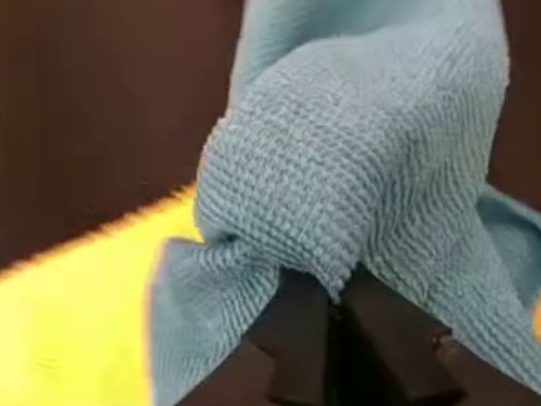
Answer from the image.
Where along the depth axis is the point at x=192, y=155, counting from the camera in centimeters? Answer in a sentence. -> I'd estimate 22.6 cm.
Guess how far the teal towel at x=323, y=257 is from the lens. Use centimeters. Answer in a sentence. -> It's about 9.6 cm away.
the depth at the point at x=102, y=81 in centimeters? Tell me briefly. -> About 24.9 cm.
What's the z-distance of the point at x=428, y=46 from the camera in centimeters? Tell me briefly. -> 12.1 cm.
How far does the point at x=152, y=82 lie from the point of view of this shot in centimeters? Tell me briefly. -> 24.1 cm, roughly.
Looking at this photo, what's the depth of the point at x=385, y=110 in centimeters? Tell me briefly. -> Looks like 10.8 cm.
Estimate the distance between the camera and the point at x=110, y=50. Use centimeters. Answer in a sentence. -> The depth is 25.2 cm.
